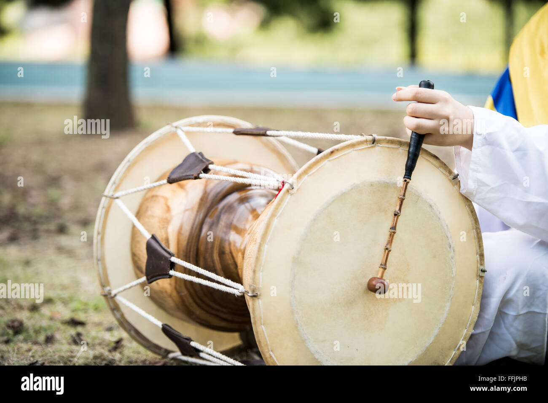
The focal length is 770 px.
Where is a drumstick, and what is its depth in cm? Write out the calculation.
Pixel: (398, 206)
Opposite edges: (375, 292), (431, 81)
Span in the image = sqrt((431 - 375)^2 + (292 - 81)^2) = 218 px
Actual span: about 32.7 cm
Distance = focal length * actual span / span in the image = 770 * 32.7 / 218 = 115.5 cm
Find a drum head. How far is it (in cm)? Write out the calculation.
Pixel: (122, 227)
Opposite edges: (123, 327), (210, 116)
Span in the image = sqrt((210 - 123)^2 + (327 - 116)^2) = 228 px
Actual span: about 44.6 cm
Distance = focal length * actual span / span in the image = 770 * 44.6 / 228 = 150.6 cm
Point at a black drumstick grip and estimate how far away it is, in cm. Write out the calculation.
Pixel: (415, 141)
Opposite edges: (407, 178), (427, 80)
Span in the image = sqrt((427 - 407)^2 + (178 - 80)^2) = 100 px
Actual span: about 15.1 cm
Distance = focal length * actual span / span in the image = 770 * 15.1 / 100 = 116.3 cm
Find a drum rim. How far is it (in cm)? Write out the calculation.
Pixel: (106, 205)
Opposite edges: (106, 304), (208, 115)
Span in the image = sqrt((208 - 106)^2 + (304 - 115)^2) = 215 px
Actual span: about 41.1 cm
Distance = focal length * actual span / span in the image = 770 * 41.1 / 215 = 147.2 cm
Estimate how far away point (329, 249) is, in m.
1.166
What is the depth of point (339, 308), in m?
1.177
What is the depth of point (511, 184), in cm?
117.0
